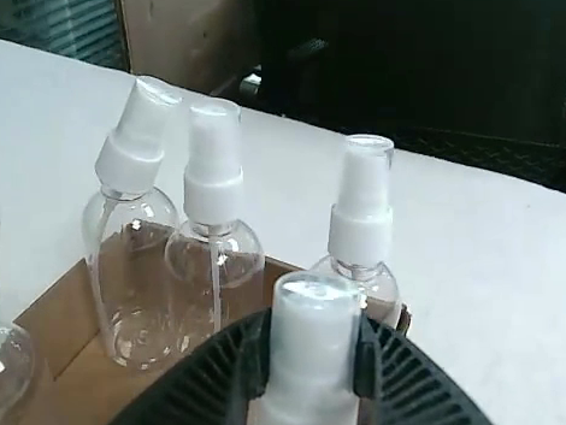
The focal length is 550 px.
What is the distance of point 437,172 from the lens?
452mm

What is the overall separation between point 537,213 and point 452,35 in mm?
230

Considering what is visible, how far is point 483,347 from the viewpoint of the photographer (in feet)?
1.026

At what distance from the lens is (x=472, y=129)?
604mm

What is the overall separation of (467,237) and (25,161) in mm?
334

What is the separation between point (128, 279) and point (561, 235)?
31.5cm

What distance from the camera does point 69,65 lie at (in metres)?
0.555

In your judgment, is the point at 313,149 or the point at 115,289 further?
the point at 313,149

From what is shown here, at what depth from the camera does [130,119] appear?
194mm

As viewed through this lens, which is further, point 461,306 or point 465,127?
point 465,127

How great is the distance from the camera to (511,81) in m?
0.559

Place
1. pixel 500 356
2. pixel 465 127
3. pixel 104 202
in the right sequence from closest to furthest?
1. pixel 104 202
2. pixel 500 356
3. pixel 465 127

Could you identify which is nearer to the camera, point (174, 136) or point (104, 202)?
point (104, 202)

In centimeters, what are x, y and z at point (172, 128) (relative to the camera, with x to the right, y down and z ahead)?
(-9.8, -7.5, 49.7)

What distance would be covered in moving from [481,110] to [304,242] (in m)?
0.319

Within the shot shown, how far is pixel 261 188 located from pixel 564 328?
231mm

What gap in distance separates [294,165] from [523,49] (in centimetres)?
27.2

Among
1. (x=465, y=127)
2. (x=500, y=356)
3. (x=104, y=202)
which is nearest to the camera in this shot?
(x=104, y=202)

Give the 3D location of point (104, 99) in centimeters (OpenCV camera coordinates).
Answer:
(-16.1, -10.2, 50.8)

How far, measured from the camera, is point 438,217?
16.00 inches

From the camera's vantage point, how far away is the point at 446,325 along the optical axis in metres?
0.325

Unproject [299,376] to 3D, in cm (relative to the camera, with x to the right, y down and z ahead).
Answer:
(0.4, 3.6, 11.9)

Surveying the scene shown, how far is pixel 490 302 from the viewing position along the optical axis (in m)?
0.342
